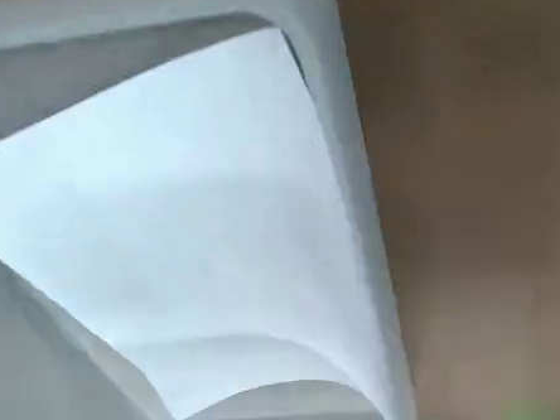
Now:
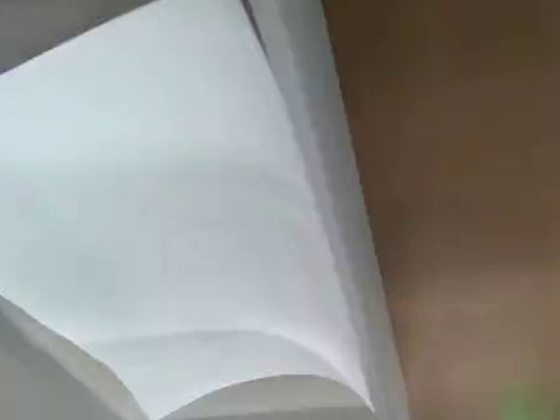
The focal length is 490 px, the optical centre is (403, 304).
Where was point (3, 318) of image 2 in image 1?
[49, 320]
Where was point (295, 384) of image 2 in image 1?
[311, 388]
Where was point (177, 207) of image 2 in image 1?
[213, 221]
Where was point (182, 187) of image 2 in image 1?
[218, 204]
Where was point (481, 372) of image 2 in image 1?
[486, 381]
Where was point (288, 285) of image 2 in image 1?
[308, 294]
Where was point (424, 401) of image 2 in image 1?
[432, 409]
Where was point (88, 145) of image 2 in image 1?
[140, 166]
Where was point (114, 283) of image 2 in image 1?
[151, 289]
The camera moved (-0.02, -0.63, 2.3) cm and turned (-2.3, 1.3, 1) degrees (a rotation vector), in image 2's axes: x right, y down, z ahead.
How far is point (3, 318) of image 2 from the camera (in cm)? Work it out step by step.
In image 1: (49, 320)
Lens distortion: too large to triangulate
Depth by eye: about 28.0 cm
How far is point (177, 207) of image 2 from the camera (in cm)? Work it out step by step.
In image 1: (213, 221)
Lens distortion: small
Without the rotation = (213, 221) rotated by (2.3, -1.3, -1) degrees = (197, 203)
Shift in x = 197 - 177 = 20 px
Pixels from centre = 197 - 403 = -206 px
Depth = (focal length * move right - pixels from centre * move ahead) / shift = (490 * (-0.02) - (-206) * 2.3) / 20 = (-9.8 - (-473.8)) / 20 = 464 / 20 = 23.2 cm
